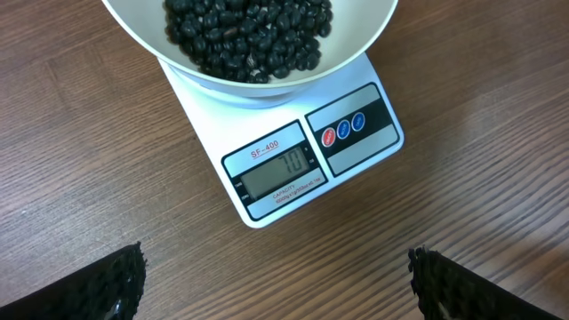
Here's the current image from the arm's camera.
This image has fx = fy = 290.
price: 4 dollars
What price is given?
4 dollars
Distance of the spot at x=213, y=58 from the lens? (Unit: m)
0.193 meters
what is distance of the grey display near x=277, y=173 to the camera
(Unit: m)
0.223 meters
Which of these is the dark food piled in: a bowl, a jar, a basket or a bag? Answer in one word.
Bowl
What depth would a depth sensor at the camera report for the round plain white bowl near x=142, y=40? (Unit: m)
0.133 meters
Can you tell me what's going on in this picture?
A white bowl of black beans or similar dark pieces sits on a digital scale on a brown wood-grain surface, with dark gripper fingers at the lower corners.
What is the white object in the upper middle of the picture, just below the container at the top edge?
It is a digital kitchen scale.
